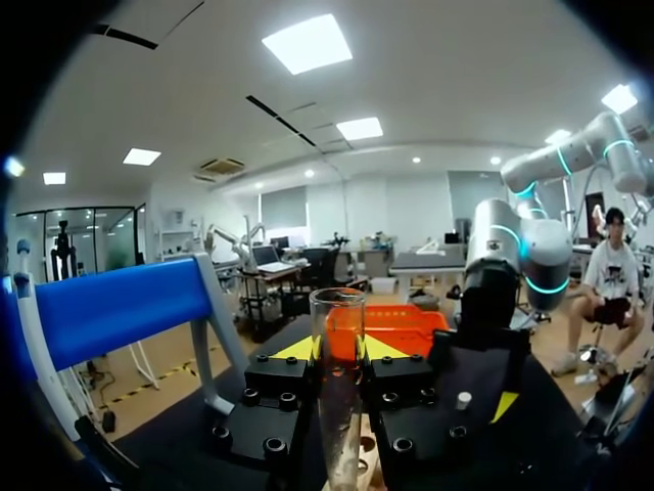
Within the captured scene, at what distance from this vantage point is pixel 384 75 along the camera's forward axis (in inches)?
61.20

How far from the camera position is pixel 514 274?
0.734ft

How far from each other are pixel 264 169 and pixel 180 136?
2093 mm

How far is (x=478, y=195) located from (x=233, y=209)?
246.57 inches

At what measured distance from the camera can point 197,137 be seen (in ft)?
7.36

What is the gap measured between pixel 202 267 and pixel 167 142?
3345 millimetres

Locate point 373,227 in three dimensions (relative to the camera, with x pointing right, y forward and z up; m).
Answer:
(0.842, 5.064, 0.677)

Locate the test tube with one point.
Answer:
[338, 408]

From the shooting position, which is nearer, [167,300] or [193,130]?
[167,300]

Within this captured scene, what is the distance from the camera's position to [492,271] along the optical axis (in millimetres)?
206

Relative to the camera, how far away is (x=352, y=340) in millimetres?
95

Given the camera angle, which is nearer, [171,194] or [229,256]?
[171,194]

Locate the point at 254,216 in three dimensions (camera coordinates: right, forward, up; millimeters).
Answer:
(-2430, 5979, 1171)

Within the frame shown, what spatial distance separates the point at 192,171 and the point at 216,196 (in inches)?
53.86

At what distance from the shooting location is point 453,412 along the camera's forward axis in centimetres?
24.1

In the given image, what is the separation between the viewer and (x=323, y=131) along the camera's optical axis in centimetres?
282.0

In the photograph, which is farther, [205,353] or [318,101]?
[318,101]

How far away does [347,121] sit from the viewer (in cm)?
256.0
